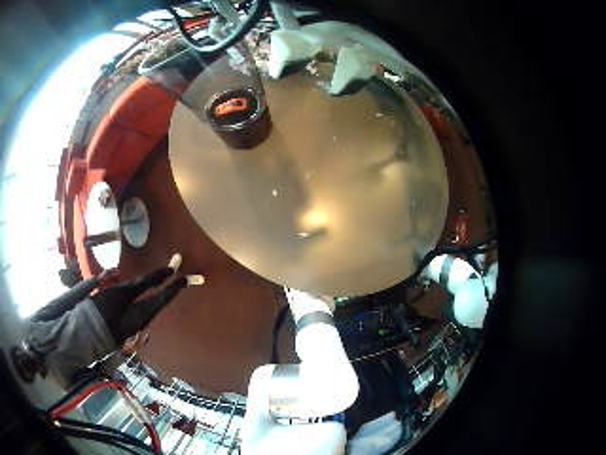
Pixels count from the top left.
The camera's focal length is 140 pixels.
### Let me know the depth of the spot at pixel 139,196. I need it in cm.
132.4

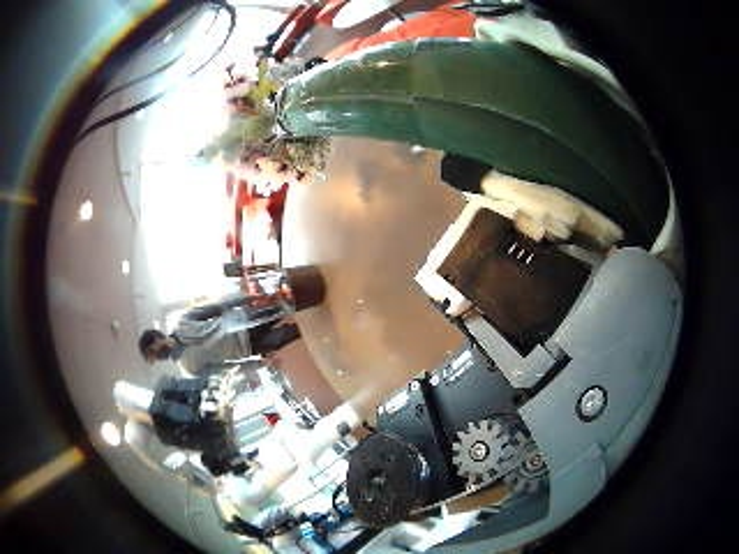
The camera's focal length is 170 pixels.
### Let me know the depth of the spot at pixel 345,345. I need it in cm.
42.6

